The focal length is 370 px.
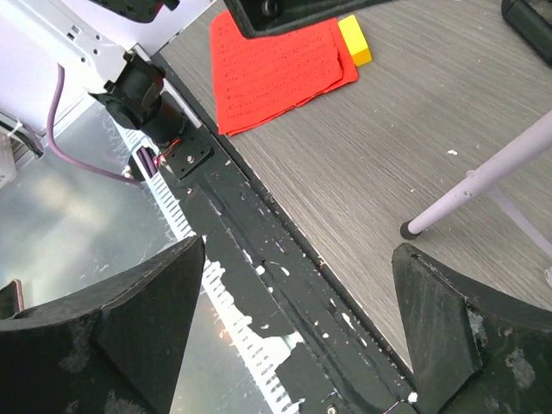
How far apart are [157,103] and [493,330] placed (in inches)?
22.45

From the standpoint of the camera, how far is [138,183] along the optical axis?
62.1cm

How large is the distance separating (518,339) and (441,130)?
410 mm

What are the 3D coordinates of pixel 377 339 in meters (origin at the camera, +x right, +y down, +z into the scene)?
(0.103, 0.134, 0.368)

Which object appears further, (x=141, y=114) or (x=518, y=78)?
(x=141, y=114)

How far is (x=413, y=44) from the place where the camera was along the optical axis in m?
0.492

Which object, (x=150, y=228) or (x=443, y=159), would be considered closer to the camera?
(x=443, y=159)

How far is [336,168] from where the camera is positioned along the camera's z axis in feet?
1.533

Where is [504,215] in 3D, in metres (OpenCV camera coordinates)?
(0.230, 0.008, 0.357)

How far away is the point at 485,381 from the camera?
2.83 inches

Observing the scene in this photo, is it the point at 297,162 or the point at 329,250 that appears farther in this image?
the point at 297,162

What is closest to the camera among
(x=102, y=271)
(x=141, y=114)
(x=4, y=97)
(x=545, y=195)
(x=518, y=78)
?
(x=545, y=195)

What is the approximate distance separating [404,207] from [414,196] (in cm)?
1.7

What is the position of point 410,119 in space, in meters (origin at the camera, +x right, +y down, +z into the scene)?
(0.166, -0.108, 0.449)

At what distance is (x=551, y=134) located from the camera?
0.172 meters

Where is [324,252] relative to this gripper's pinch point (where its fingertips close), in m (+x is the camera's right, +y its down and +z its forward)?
(0.049, 0.035, 0.279)

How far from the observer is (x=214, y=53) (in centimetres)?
67.1

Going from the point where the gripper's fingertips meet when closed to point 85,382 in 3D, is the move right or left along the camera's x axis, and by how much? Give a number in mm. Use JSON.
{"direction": "left", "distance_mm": 44}

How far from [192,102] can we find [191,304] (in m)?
0.565

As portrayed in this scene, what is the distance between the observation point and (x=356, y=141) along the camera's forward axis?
1.542 ft

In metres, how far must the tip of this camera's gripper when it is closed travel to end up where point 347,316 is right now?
0.267

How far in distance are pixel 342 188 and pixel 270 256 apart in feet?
0.399

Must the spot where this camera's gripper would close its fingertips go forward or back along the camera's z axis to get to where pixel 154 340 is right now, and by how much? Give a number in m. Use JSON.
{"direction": "back", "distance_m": 0.044}

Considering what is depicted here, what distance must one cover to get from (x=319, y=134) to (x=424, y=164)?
148 millimetres

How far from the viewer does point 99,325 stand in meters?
0.078

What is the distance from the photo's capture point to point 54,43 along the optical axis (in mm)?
449

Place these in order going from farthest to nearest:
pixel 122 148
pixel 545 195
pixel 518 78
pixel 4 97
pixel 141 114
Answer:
pixel 4 97
pixel 122 148
pixel 141 114
pixel 518 78
pixel 545 195
